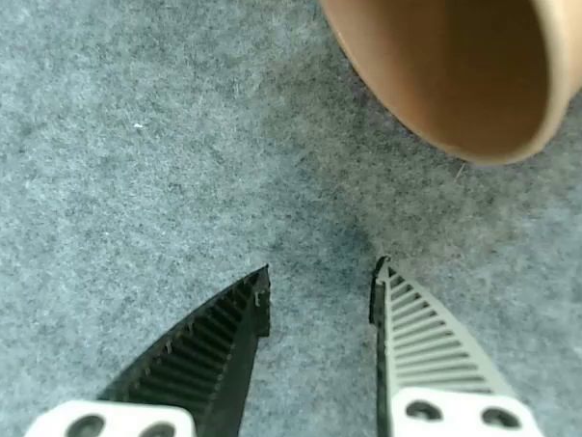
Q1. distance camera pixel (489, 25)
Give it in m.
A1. about 0.126 meters

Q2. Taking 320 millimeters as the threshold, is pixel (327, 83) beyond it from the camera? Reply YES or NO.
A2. NO

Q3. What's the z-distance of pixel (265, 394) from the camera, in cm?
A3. about 13.6 centimeters

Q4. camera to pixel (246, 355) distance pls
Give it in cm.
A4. about 11.1 centimeters

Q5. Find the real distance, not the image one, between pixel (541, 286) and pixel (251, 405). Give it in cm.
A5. about 9.3 centimeters

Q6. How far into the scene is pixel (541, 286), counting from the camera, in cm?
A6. about 12.7 centimeters

